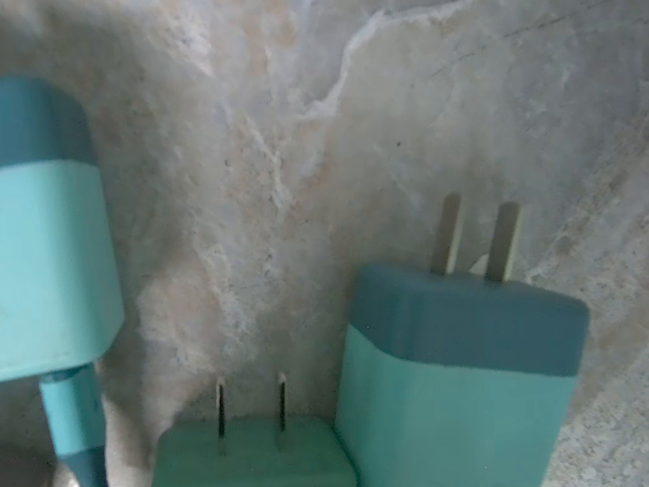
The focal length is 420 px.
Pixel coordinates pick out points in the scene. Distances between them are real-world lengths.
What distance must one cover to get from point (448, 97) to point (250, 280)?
0.196 feet

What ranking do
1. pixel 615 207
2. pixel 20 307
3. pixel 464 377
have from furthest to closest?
pixel 615 207, pixel 464 377, pixel 20 307

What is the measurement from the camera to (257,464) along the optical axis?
0.262ft

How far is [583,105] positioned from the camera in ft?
0.386

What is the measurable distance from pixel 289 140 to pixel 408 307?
4.3cm

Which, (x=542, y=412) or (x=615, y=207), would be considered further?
(x=615, y=207)

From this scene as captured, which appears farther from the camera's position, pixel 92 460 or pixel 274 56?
pixel 274 56

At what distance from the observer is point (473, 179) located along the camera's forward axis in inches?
4.38

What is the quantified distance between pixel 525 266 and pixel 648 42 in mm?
56

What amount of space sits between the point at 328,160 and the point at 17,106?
0.062 m

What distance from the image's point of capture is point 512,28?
0.111 meters

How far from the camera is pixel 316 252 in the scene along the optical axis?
0.331 ft

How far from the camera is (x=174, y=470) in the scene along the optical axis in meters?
0.076

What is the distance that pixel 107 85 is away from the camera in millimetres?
85

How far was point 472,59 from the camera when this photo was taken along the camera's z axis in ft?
0.356

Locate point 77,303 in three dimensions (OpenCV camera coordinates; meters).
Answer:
(-0.041, 0.009, 0.064)

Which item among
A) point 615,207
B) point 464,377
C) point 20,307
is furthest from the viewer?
point 615,207

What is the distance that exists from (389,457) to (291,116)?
0.069 m

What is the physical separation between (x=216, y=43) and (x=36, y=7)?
0.119 ft

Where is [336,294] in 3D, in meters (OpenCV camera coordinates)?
(0.002, 0.012, 0.103)

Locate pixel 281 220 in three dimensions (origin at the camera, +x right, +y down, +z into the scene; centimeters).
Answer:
(-1.0, -0.5, 9.8)

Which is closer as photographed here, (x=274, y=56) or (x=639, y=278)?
(x=274, y=56)

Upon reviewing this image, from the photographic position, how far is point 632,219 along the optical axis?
125 mm
